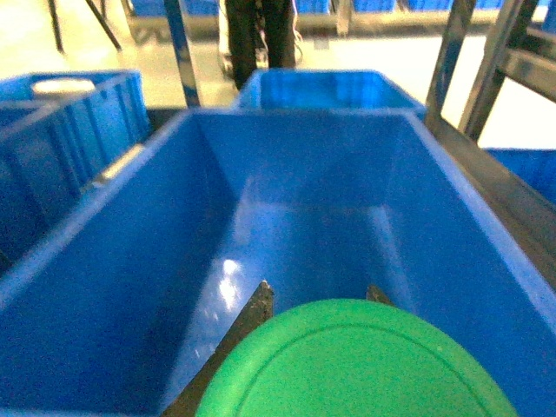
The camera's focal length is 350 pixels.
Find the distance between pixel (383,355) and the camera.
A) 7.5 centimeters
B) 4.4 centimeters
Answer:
A
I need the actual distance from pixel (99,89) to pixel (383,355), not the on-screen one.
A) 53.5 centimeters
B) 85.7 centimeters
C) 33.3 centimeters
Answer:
B
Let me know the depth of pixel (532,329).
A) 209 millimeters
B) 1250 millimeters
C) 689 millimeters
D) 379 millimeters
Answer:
A
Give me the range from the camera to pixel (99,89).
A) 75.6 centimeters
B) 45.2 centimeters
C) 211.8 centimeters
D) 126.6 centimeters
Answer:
A
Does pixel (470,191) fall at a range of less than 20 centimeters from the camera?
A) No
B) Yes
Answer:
A
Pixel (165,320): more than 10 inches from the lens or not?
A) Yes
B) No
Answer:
A
